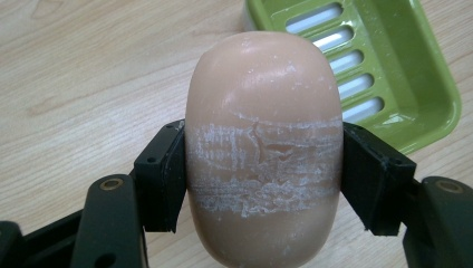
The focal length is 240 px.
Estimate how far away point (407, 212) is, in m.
0.065
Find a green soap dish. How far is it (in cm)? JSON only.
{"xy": [372, 35], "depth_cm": 15.5}
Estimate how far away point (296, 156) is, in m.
0.068
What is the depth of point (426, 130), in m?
0.139
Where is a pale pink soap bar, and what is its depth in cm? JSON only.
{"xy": [264, 131], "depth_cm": 6.6}
